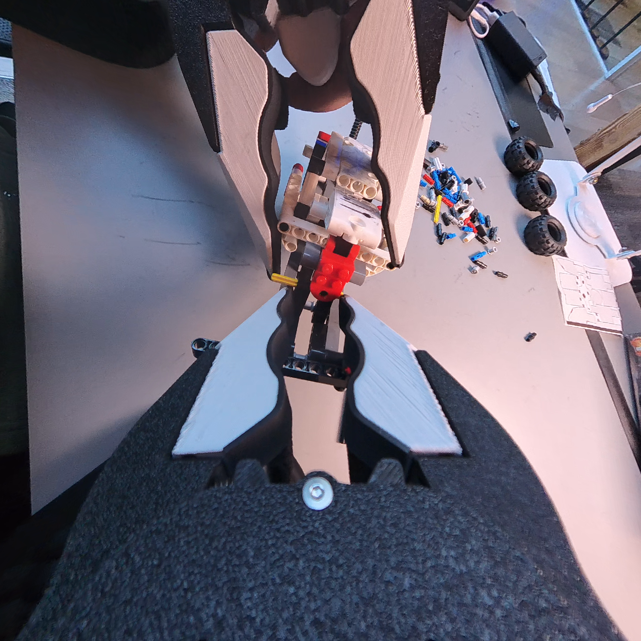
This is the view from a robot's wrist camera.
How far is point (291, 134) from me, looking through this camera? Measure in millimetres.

271 millimetres

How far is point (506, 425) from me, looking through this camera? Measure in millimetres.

282 millimetres

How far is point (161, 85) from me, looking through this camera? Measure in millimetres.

233 millimetres

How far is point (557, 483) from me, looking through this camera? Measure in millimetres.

289 millimetres

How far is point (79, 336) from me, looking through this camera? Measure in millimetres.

173 millimetres

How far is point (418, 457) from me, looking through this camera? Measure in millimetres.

62 millimetres

